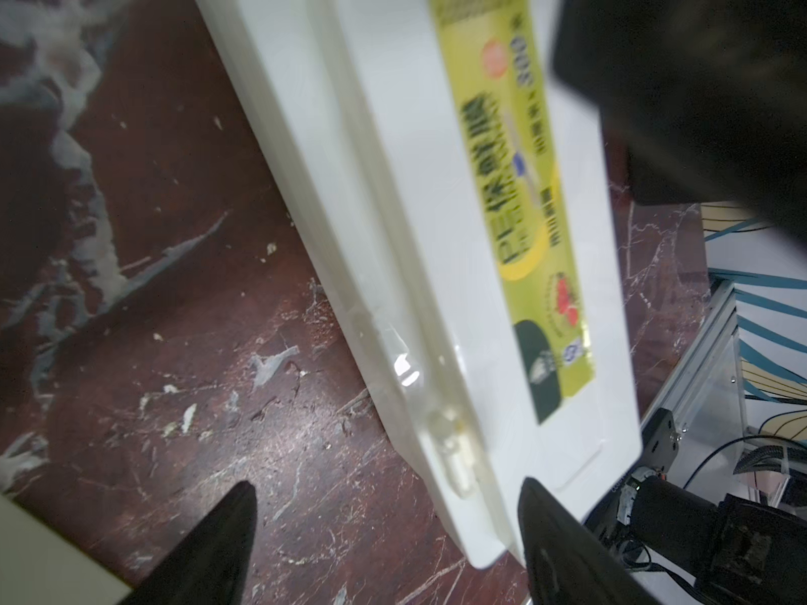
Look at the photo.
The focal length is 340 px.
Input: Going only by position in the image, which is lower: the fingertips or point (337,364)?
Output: the fingertips
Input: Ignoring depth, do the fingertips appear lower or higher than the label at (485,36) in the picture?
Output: lower
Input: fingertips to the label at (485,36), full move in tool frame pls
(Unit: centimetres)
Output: 2.5 centimeters right, 10.5 centimeters up, 4.0 centimeters forward
